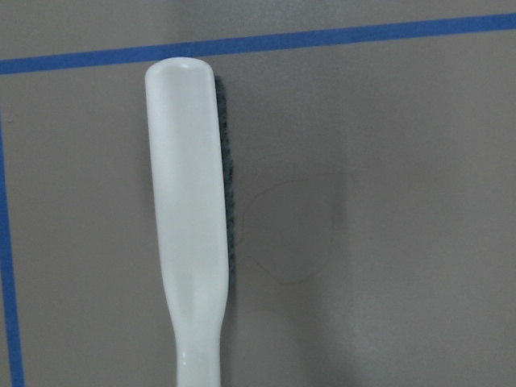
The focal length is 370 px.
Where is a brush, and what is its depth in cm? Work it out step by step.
Pixel: (194, 225)
Endpoints: (156, 225), (232, 219)
Span in pixels = sqrt((232 - 156)^2 + (225 - 219)^2) = 76 px
Physical span ≈ 5.1 cm
Depth = focal length * physical span / span in pixels = 370 * 5.1 / 76 = 24.8 cm
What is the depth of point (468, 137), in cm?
24.4
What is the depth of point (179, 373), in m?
0.250
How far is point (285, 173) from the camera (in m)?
0.254
